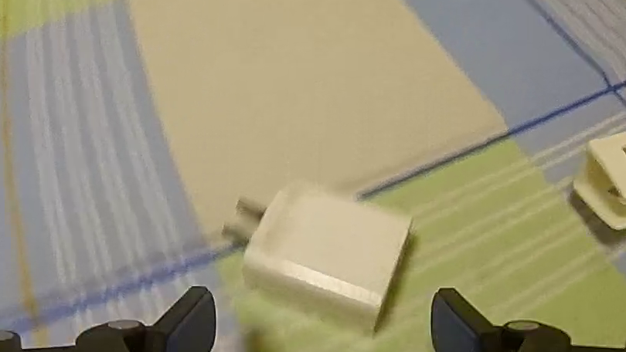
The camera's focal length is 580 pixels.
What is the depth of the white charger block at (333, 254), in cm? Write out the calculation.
Physical size ≈ 5.0 cm
Edge pixels: (257, 227), (393, 276)
Size in pixels = √((393 - 257)² + (276 - 227)²) = 145 px
Depth = focal length × physical size / size in pixels = 580 × 5.0 / 145 = 20.0 cm
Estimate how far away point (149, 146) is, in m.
0.249
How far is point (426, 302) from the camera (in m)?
0.211
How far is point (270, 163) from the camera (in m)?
0.246
